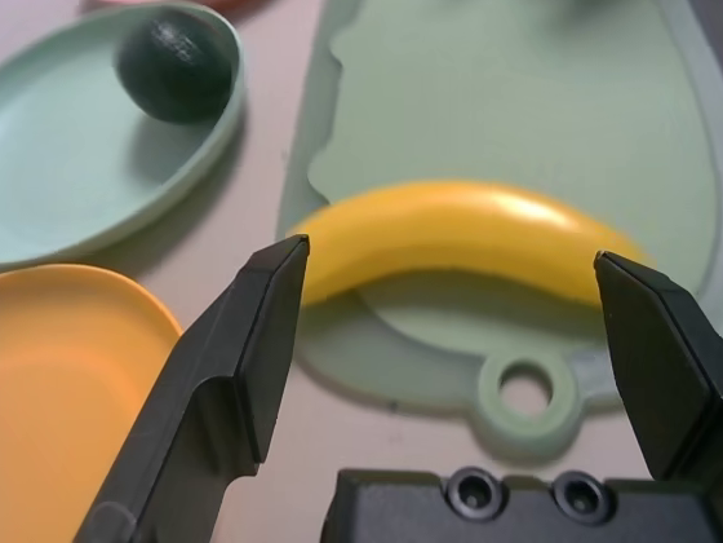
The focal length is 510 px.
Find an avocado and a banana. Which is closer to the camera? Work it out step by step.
Avocado: at (174, 71), depth ≈ 25.5 cm
Banana: at (493, 229), depth ≈ 17.8 cm
Comparison: 17.8 < 25.5
Closer: banana
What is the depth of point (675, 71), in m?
0.239
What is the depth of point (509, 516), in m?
0.058
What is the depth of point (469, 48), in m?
0.279
